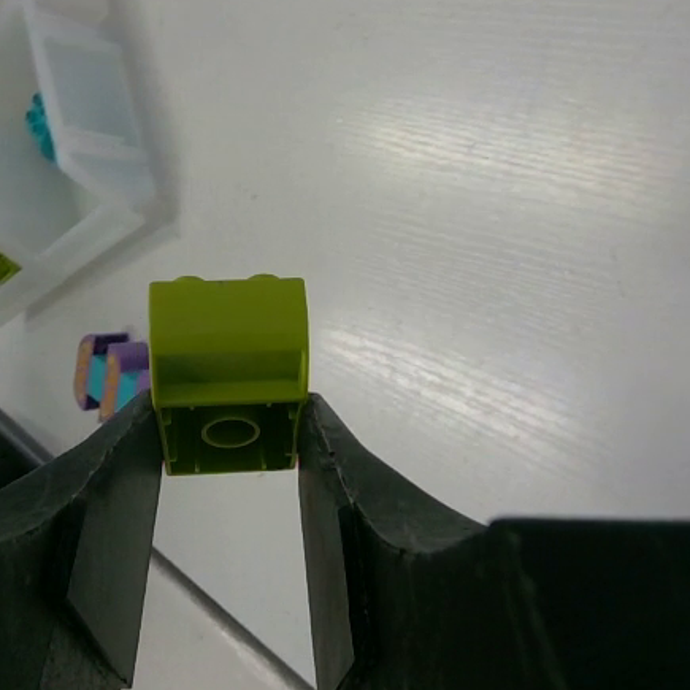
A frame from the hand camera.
The estimated depth of the glossy lime green brick at 229,340 from the camera is 12.2 centimeters.
The glossy lime green brick at 229,340 measures 3.2 centimeters across.
